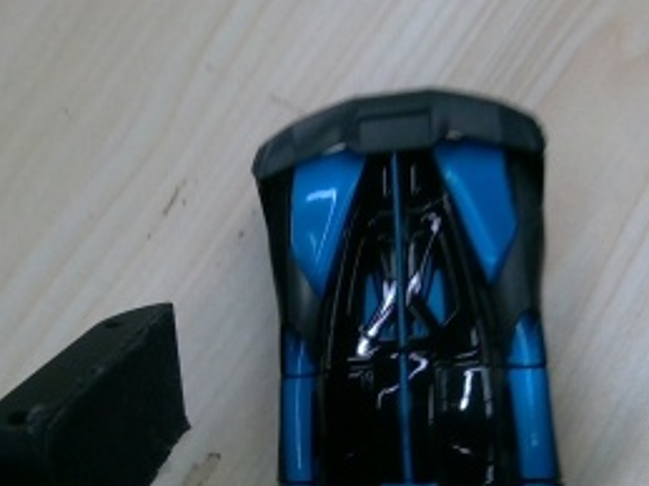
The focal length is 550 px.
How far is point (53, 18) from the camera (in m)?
0.195
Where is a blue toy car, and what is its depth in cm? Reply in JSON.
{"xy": [399, 179], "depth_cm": 12.0}
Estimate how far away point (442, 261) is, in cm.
11.7
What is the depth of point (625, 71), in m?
0.154
